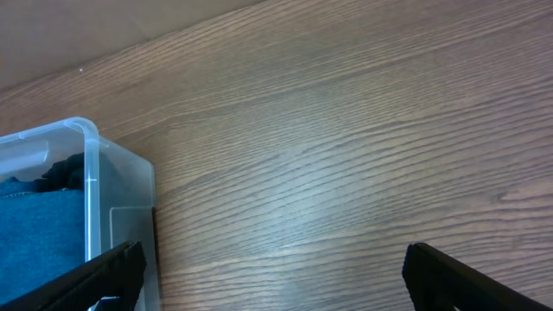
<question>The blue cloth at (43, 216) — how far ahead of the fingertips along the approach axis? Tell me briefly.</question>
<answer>To be level with the blue cloth at (43, 216), the gripper must still advance 16 centimetres.</answer>
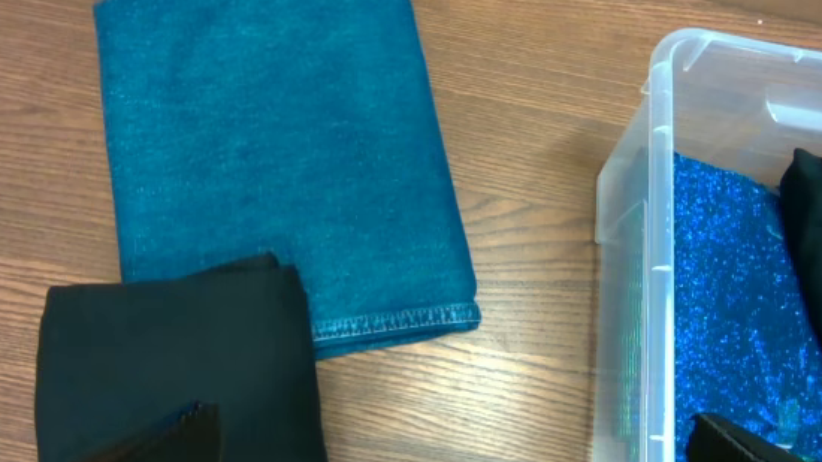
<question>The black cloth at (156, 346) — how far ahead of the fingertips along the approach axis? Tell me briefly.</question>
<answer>To be level with the black cloth at (156, 346), the gripper must still advance 14 centimetres.</answer>
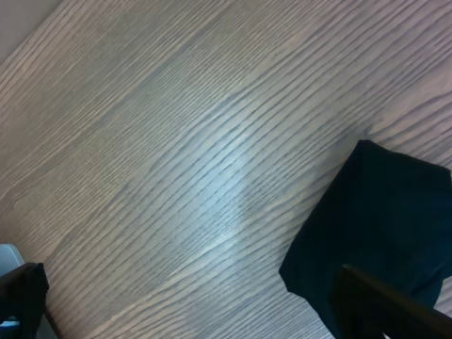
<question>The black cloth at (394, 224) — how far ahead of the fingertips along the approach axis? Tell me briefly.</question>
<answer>To be level with the black cloth at (394, 224), the gripper must still advance 16 centimetres.</answer>
